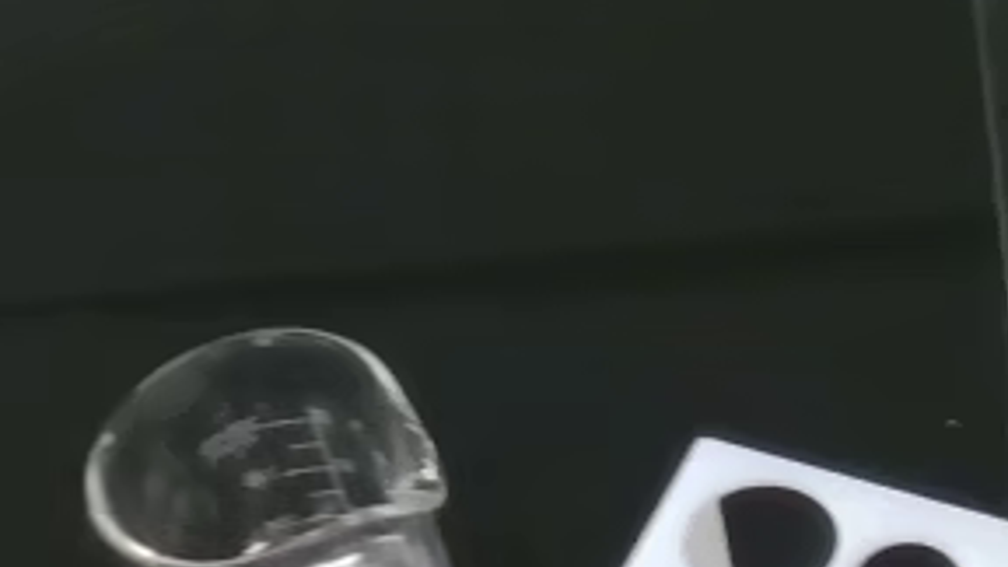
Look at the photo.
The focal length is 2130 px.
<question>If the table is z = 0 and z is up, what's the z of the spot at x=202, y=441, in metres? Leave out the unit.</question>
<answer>0.075</answer>
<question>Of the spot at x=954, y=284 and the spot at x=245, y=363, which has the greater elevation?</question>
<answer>spot at x=245, y=363</answer>
